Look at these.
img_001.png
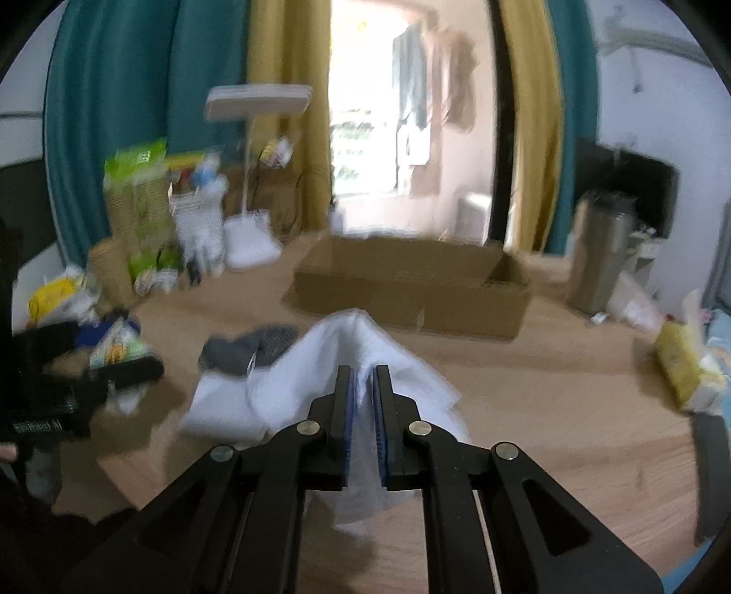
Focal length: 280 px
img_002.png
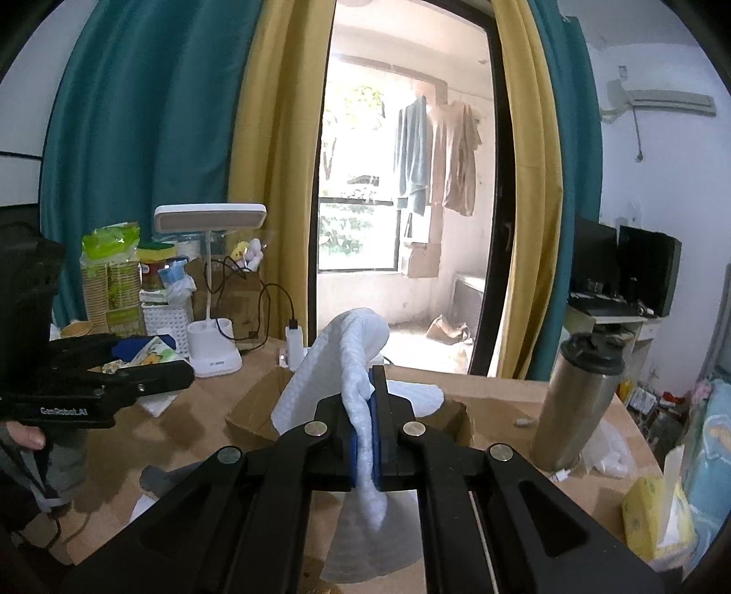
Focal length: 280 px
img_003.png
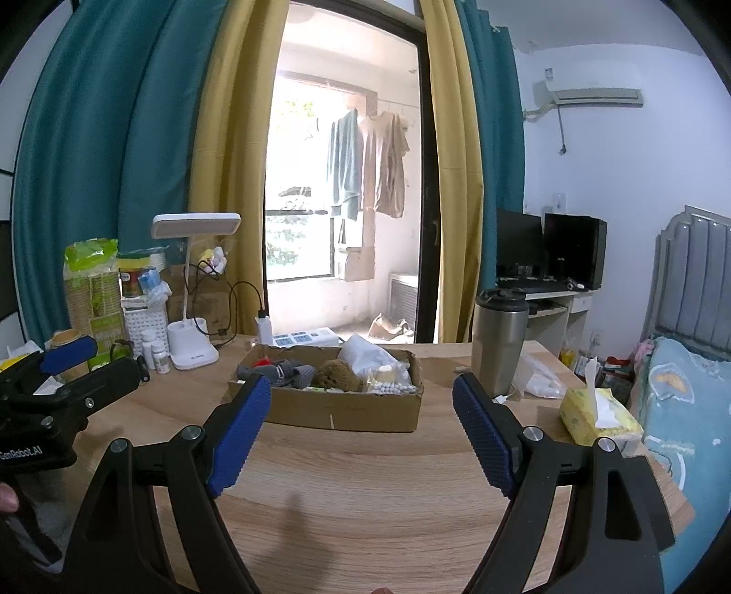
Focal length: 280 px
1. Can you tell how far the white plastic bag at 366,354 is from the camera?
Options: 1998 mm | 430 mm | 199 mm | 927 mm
430 mm
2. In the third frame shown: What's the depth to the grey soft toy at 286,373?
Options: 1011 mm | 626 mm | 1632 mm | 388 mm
388 mm
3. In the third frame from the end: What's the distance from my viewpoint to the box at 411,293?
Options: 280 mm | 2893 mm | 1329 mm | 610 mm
280 mm
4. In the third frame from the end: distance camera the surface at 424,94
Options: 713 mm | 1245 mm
1245 mm
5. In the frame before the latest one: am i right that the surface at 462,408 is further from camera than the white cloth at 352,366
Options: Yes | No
Yes
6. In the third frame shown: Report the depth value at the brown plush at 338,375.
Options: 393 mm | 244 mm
393 mm
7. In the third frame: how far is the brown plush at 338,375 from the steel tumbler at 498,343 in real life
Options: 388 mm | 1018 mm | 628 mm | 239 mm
239 mm
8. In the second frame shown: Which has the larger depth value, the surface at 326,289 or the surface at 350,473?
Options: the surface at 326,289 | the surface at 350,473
the surface at 326,289
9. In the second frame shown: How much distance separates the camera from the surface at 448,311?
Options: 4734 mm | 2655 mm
2655 mm
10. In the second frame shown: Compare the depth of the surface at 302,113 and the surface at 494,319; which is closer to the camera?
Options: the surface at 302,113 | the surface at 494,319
the surface at 302,113
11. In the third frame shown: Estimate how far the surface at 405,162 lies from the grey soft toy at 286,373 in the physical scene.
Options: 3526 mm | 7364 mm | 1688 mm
1688 mm
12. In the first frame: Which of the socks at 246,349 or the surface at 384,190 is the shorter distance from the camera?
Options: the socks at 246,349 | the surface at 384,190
the socks at 246,349
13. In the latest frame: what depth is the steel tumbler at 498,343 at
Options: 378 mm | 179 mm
378 mm
